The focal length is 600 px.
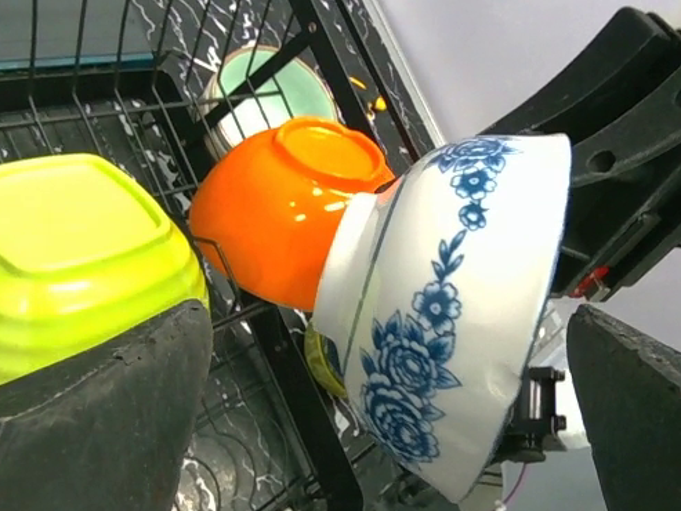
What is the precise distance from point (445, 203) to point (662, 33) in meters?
0.12

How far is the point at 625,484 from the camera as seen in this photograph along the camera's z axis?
4.26 inches

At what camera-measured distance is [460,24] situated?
817 mm

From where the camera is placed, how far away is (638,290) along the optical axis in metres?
0.77

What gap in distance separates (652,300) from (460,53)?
431 millimetres

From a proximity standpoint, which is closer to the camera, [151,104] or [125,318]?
[125,318]

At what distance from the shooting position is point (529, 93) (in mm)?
782

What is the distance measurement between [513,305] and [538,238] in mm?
17

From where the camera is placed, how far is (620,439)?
0.11m

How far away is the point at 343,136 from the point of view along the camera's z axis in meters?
0.31

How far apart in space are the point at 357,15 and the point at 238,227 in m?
0.63

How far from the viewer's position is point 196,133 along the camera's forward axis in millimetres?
506

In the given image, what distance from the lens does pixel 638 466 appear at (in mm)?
101

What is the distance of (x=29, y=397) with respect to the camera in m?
0.09

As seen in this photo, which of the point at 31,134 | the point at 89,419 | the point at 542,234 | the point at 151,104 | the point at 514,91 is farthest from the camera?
the point at 514,91

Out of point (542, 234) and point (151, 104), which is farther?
point (151, 104)

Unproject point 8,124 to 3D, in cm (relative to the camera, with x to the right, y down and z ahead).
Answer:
(-25.1, -10.0, 47.4)

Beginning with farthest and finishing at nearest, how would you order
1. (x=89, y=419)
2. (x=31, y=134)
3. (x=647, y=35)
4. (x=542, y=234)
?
(x=31, y=134), (x=647, y=35), (x=542, y=234), (x=89, y=419)

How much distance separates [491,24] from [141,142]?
1.632 ft

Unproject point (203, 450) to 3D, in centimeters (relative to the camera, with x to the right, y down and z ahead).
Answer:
(-10.8, 15.7, 49.5)

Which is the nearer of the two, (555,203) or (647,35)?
(555,203)

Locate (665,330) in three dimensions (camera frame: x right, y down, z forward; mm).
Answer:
(433, 101, 758)

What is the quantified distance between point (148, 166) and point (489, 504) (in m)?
0.51
